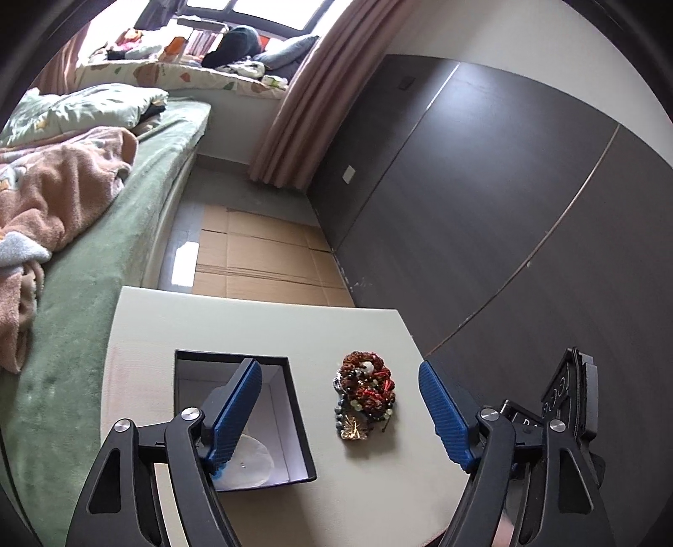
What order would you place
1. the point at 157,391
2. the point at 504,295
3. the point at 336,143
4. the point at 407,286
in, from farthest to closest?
the point at 336,143
the point at 407,286
the point at 504,295
the point at 157,391

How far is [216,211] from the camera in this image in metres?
1.17

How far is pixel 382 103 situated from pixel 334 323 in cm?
132.8

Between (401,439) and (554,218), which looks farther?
(554,218)

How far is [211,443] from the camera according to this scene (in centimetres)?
6.4

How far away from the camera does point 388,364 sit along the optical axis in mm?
367

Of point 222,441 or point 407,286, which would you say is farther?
point 407,286

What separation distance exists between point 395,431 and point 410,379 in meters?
0.10

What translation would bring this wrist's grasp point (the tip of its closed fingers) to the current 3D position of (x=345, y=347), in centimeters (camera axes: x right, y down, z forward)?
(1.0, 4.2, 22.4)

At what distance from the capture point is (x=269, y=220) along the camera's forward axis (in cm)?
133.4

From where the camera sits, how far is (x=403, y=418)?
309 millimetres

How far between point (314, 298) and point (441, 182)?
2.227ft

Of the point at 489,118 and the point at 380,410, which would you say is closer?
the point at 380,410

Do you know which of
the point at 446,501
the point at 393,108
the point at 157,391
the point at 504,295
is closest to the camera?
the point at 157,391

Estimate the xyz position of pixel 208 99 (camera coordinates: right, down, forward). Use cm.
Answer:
(-76.1, -113.5, 105.7)

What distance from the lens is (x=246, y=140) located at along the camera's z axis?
1.36 meters

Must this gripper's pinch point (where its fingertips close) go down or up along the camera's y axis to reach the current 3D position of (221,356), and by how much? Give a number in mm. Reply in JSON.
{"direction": "down", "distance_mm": 20}

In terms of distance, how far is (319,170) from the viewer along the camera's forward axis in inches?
64.84

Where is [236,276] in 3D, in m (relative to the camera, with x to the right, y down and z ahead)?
(-0.398, -0.062, 0.954)

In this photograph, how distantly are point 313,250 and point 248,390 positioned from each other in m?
1.26

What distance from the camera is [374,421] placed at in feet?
0.92

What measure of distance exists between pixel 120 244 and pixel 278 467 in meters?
0.36

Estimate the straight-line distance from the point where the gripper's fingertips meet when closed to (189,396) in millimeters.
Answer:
174

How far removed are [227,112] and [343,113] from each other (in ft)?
2.36

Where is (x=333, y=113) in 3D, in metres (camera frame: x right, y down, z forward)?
(-0.030, -1.080, 1.296)

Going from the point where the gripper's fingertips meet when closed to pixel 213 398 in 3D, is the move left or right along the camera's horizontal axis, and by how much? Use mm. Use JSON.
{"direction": "left", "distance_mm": 45}

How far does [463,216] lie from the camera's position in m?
0.73
